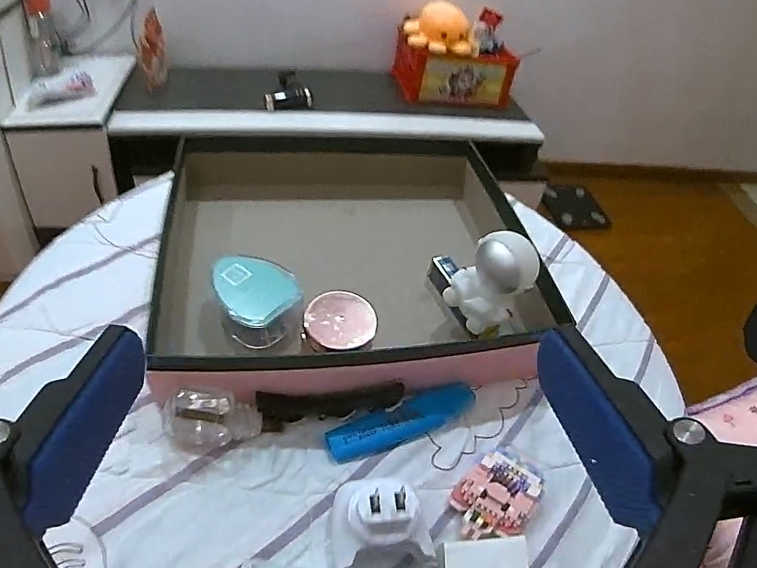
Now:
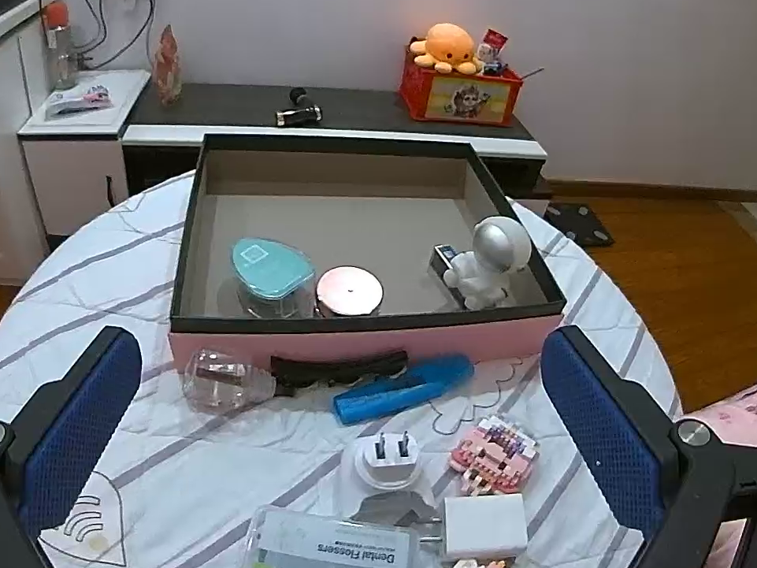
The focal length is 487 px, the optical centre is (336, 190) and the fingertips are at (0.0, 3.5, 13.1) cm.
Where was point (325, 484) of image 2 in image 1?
[317, 528]
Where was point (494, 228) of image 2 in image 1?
[499, 246]
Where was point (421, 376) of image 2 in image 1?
[418, 408]
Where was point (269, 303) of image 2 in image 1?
[253, 330]
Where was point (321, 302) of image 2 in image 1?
[310, 333]
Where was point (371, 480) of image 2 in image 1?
[365, 533]
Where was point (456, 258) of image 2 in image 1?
[457, 274]
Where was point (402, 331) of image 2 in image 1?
[398, 363]
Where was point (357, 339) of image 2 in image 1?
[349, 373]
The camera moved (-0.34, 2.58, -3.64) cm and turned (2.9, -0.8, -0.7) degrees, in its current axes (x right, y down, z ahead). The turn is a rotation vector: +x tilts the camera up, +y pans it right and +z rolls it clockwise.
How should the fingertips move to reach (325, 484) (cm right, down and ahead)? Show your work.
In image 1: (317, 528)
Lens distortion: too large to triangulate
Depth ≈ 25.3 cm
Right of the camera ≈ -0.7 cm
Down from the camera ≈ 17.5 cm
Offset = (right, down, depth) - fingertips = (-0.7, 17.5, 25.3) - (0.0, 3.5, 13.1) = (-0.7, 14.0, 12.2) cm
Would the fingertips close on that exact spot? no
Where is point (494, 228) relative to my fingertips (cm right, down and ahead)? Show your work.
In image 1: (499, 246)
Lens distortion: small
With the camera's turn undone = (499, 246) rotated by (-2.9, 0.8, 0.7) degrees = (507, 274)
Shift in y = 274 - 228 = 46 px
Pixels from centre = 274 - 190 = 84 px
Depth = (focal length · move down - pixels from centre · move ahead) / shift = (487 · 2.58 - 84 · (-3.64)) / 46 = (1256.46 - (-305.76)) / 46 = 1562.22 / 46 = 34.0 cm
Right of the camera ≈ 11.5 cm
Down from the camera ≈ 2.8 cm
Offset = (right, down, depth) - fingertips = (11.5, 2.8, 34.0) - (0.0, 3.5, 13.1) = (11.5, -0.7, 20.9) cm
Would the fingertips close on that exact spot? no
